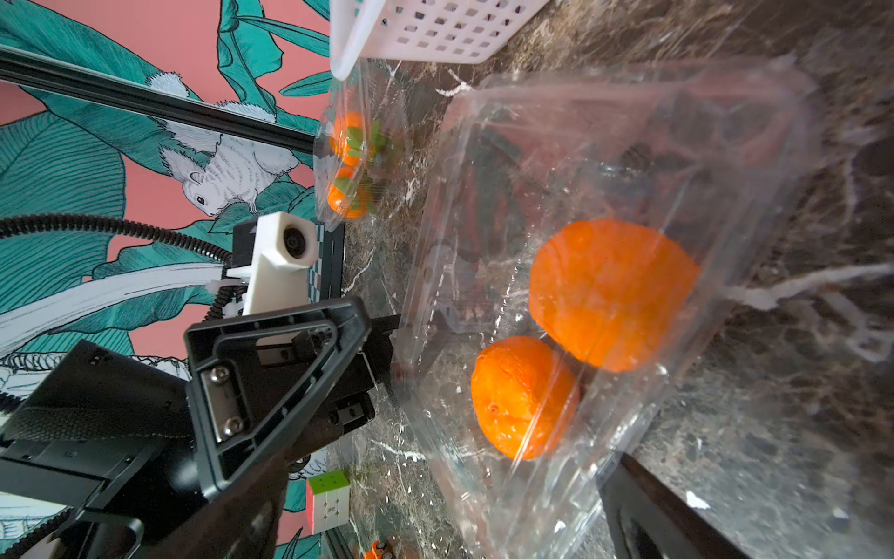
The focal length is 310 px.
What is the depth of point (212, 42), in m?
0.483
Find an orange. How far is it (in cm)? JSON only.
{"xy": [517, 367], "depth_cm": 15.0}
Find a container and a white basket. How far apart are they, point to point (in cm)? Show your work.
Container: pixel (672, 150), depth ≈ 13.4 cm
White basket: pixel (457, 31), depth ≈ 19.0 cm
Offset across the image ≈ 12.7 cm
Depth offset = 19.0 − 13.4 = 5.6 cm
Distance = √(offset across the image² + depth offset²) = √(12.7² + 5.6²) = 13.9 cm
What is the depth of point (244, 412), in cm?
13.0
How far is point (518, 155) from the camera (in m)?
0.207
